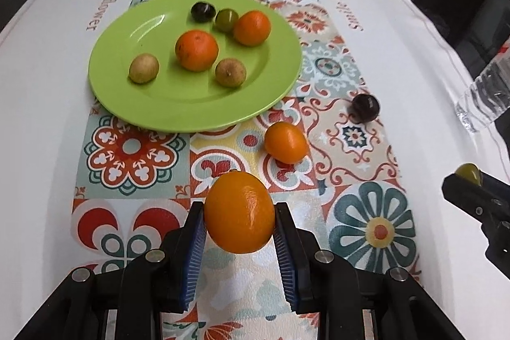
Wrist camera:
Is the orange located at x=238, y=210 or is the small brown fruit located at x=229, y=72 the farther one from the camera? Reply in plain English.
Answer:
Between the orange located at x=238, y=210 and the small brown fruit located at x=229, y=72, the one lying at greater depth is the small brown fruit.
Let me know whether the small brown fruit located at x=229, y=72 exceeds 14 mm in width. (Y/N)
Answer:
Y
Judging by the image, how wide do you think the orange located at x=238, y=210 is, in millimeters? Reply in plain English.
Answer:
For the orange located at x=238, y=210, the width is 31 mm.
What's the 3D distance the small brown fruit located at x=229, y=72 to the dark fruit located at x=364, y=109, in millimeters? Reply in plain English.
Answer:
distance from the small brown fruit located at x=229, y=72 to the dark fruit located at x=364, y=109 is roughly 132 mm
Looking at this photo, what's the depth of the dark fruit located at x=364, y=109, in millimeters? Reply in plain English.
Answer:
The camera depth at the dark fruit located at x=364, y=109 is 221 mm.
Depth estimate for the green plate, please. Report lengths in millimeters. Reply in plain English.
Answer:
The green plate sits 217 mm from the camera.
